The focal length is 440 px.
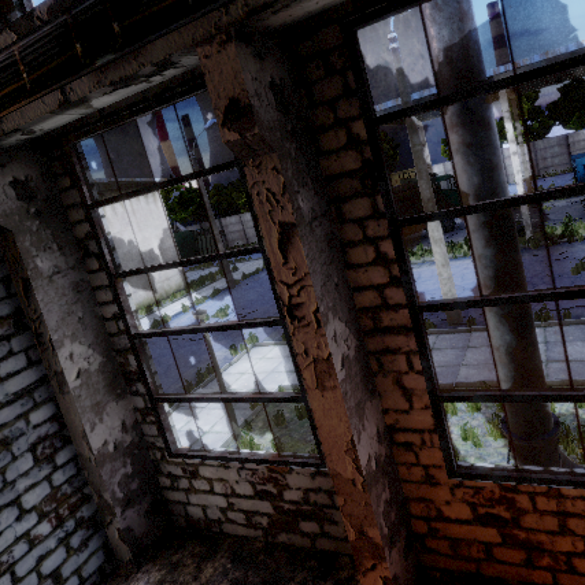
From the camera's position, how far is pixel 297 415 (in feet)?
36.2

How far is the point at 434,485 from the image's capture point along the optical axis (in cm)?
533

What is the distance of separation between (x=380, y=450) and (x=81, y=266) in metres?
5.10

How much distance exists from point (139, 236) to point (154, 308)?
4.96 metres

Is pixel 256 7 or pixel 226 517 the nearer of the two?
pixel 256 7

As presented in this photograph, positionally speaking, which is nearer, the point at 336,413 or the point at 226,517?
the point at 336,413

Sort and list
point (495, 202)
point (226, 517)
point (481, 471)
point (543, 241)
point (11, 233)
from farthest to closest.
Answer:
1. point (543, 241)
2. point (226, 517)
3. point (11, 233)
4. point (481, 471)
5. point (495, 202)

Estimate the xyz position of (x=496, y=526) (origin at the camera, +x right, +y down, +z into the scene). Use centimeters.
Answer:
(235, 263, 511)

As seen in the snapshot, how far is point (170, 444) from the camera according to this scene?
7.61 metres

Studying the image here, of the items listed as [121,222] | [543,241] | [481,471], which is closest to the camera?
[481,471]

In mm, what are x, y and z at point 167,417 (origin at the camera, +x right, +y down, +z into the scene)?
(-1927, 1923, 7598)

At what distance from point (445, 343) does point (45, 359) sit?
9790mm

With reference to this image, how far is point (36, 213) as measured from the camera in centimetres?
656

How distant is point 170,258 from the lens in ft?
106

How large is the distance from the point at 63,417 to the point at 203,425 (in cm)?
559

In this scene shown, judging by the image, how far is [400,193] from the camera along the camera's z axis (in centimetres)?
2597

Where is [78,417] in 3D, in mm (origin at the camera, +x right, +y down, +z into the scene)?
(-3002, 1719, 6979)

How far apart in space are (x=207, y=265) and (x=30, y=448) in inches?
1442

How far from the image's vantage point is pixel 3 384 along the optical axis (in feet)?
21.5

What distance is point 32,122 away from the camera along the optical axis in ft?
17.0

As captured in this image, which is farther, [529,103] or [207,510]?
[529,103]

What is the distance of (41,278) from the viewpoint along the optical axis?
21.6ft

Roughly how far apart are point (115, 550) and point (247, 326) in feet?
14.4
